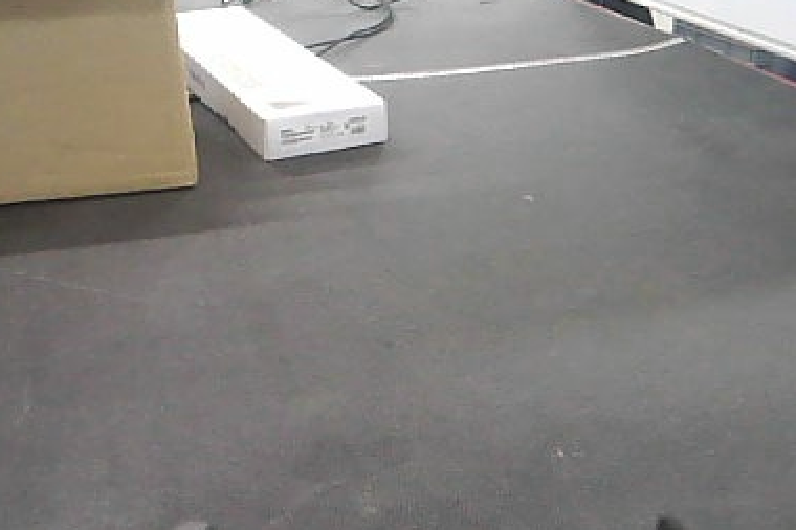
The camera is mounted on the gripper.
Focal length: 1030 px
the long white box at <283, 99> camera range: 1147 millimeters
